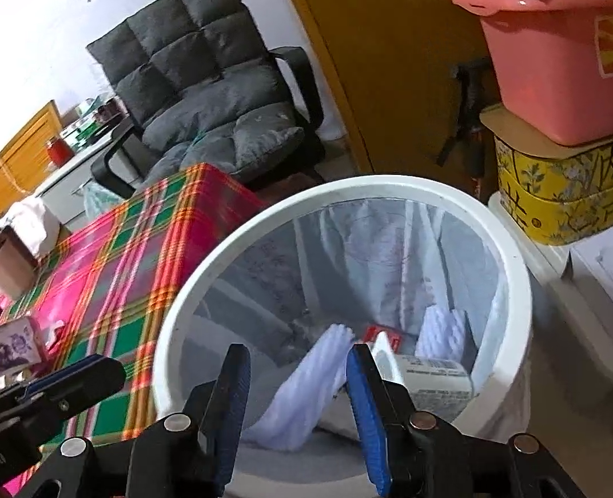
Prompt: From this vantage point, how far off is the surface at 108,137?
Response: It's roughly 858 mm from the lens.

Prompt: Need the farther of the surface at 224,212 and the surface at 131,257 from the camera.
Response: I'd go with the surface at 224,212.

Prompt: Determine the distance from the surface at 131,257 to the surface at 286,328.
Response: 195 mm

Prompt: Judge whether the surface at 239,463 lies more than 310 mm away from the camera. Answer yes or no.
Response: no

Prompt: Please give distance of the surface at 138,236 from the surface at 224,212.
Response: roughly 114 mm

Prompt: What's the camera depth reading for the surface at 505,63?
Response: Estimated at 387 mm.

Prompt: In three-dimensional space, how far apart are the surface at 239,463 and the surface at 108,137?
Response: That's roughly 984 mm.

